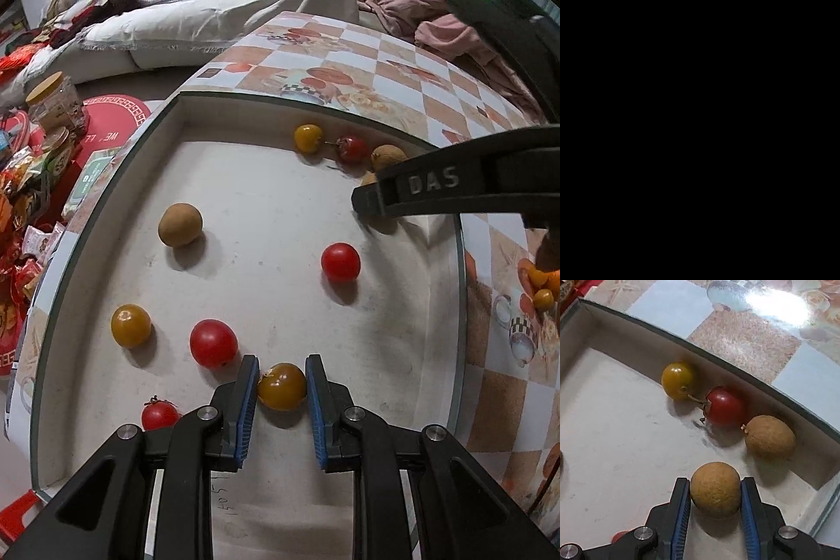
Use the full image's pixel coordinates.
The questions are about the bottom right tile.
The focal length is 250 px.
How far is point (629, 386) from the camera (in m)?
0.16
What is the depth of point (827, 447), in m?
0.11
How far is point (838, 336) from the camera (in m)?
0.14
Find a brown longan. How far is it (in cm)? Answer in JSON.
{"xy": [715, 489], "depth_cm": 10.8}
